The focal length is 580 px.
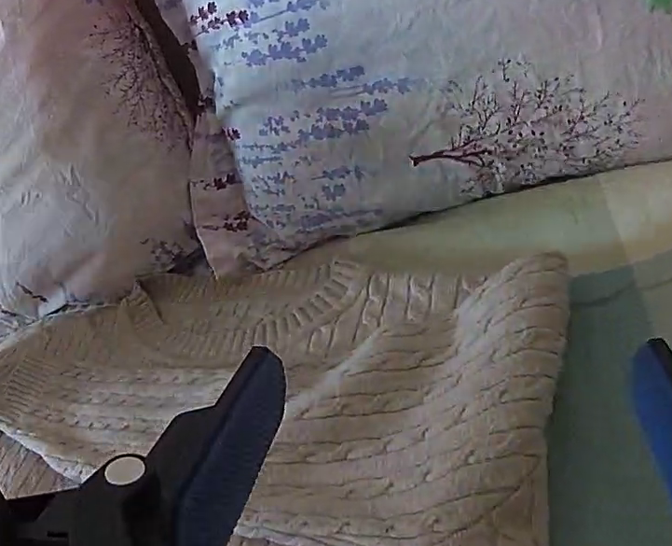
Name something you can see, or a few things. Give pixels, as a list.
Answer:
- cream cable-knit sweater (310, 435)

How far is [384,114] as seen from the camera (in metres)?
0.297

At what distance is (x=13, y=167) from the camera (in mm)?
362

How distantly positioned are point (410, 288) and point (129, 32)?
0.266 metres

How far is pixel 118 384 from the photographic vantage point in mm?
363

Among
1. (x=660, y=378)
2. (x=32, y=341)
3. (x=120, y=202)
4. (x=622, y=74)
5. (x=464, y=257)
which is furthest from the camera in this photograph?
(x=32, y=341)

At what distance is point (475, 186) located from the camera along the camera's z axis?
1.025 ft

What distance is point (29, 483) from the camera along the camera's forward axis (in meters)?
0.318

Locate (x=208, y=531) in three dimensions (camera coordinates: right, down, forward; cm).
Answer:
(-2.1, 3.9, 8.0)

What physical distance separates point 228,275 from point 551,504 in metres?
0.270

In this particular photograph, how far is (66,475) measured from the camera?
1.012 ft

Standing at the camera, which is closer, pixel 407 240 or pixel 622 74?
pixel 622 74

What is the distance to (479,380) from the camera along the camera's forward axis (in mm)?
218

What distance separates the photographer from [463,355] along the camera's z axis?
0.238 metres

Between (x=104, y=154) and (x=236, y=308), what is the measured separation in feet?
0.451

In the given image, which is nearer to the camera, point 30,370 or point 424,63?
point 424,63

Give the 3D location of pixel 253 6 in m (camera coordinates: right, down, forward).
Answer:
(-0.051, -0.143, 0.292)

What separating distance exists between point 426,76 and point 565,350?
0.150m
